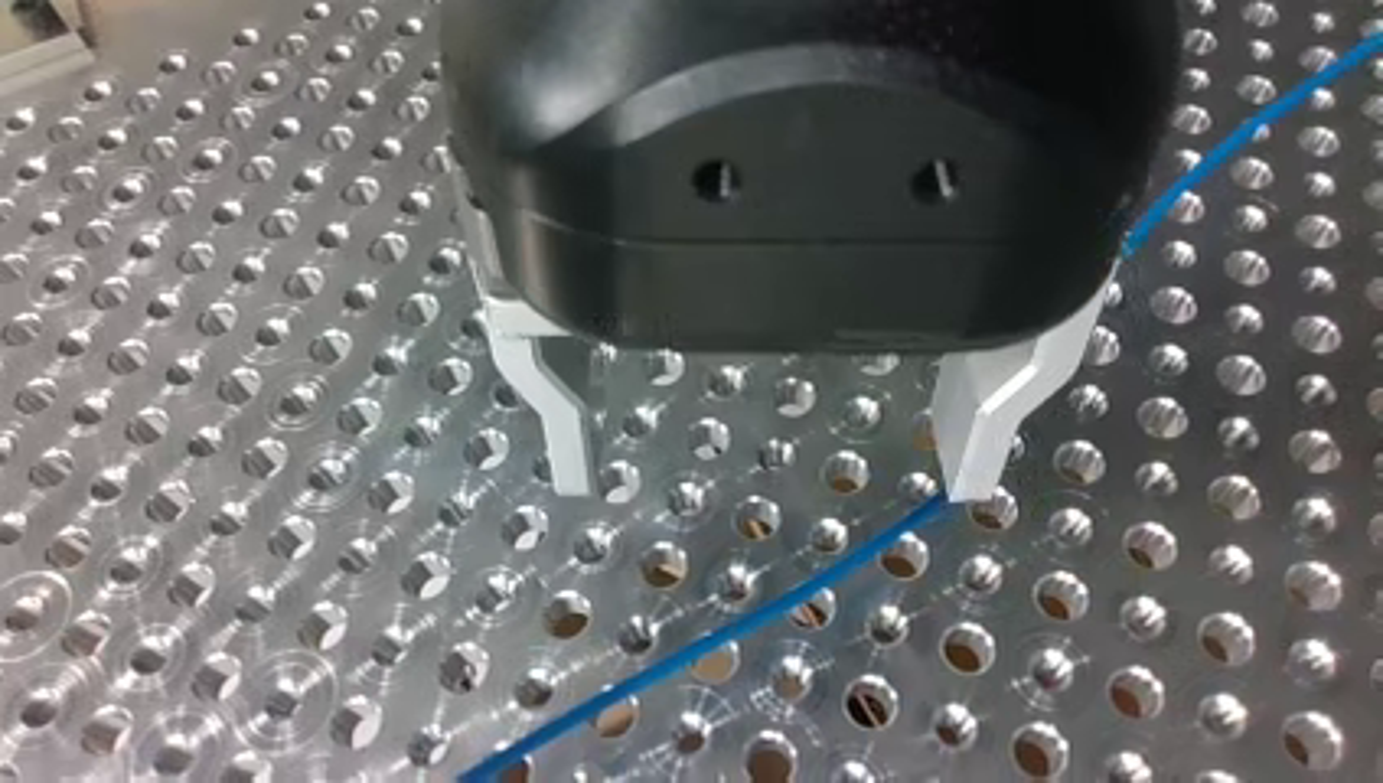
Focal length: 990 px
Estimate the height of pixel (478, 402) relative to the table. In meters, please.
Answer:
0.000
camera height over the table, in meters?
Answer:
0.174
